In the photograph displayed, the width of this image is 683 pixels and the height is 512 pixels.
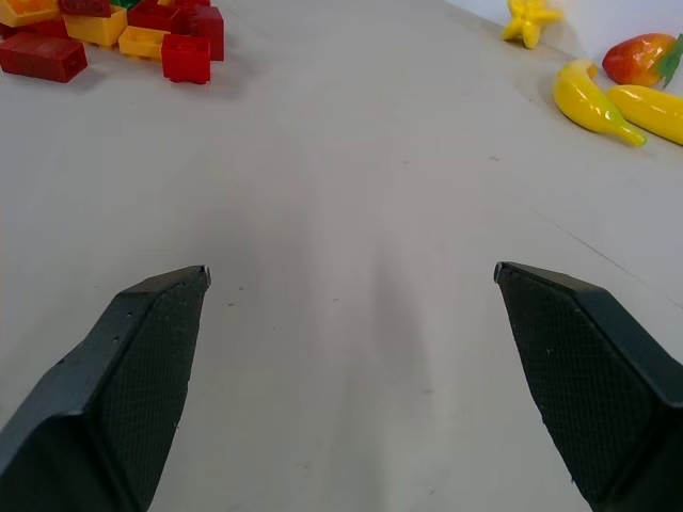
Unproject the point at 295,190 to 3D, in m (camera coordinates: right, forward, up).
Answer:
(-0.021, 0.218, 0.034)

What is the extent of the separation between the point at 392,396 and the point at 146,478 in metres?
0.096

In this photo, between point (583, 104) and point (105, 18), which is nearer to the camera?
point (105, 18)

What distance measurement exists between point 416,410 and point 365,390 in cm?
1.9

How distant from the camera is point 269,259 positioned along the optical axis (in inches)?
7.08

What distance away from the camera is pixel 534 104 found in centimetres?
39.3

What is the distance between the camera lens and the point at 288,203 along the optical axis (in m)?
0.210

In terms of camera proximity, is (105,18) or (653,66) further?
(653,66)

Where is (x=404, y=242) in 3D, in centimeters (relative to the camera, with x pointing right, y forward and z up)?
(3.4, 20.6, 0.6)

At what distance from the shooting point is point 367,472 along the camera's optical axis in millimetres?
129

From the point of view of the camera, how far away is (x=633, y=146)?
36.7 cm

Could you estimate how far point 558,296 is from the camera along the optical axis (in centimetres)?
7.6

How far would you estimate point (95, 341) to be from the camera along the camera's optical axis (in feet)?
0.212

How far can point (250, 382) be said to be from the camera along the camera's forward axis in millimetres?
139

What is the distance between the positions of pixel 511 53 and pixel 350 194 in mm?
415

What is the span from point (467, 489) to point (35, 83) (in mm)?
302

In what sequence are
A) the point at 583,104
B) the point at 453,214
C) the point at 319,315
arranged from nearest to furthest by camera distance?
the point at 319,315, the point at 453,214, the point at 583,104

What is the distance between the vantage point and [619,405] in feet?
0.204

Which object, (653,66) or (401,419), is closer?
(401,419)

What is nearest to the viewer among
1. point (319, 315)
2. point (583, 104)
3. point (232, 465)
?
point (232, 465)

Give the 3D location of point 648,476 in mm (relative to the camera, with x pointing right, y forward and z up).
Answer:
(44, 59, -31)

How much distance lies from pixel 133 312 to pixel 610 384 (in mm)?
77

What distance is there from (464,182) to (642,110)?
0.259 m
